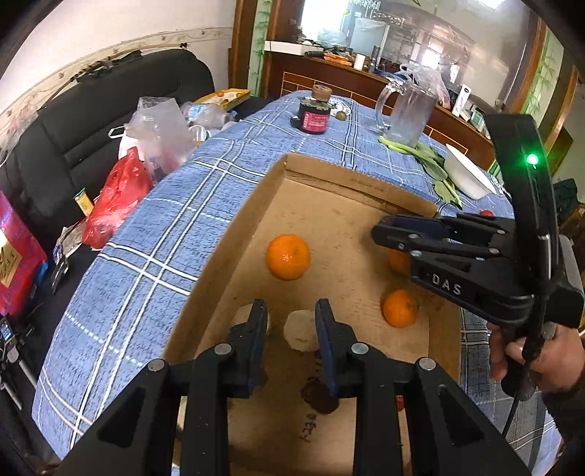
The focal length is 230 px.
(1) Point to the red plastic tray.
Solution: I can't tell, because I don't see any red plastic tray.
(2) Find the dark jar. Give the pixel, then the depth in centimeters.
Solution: column 314, row 115, 34.1 centimeters
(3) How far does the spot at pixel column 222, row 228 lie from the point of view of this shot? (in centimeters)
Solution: Approximately 21.3 centimeters
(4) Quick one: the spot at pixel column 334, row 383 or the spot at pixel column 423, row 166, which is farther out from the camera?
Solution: The spot at pixel column 423, row 166
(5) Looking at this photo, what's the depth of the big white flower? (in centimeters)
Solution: I don't see the big white flower anywhere in the frame.
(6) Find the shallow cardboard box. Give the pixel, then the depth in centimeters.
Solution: column 270, row 178, 22.4 centimeters
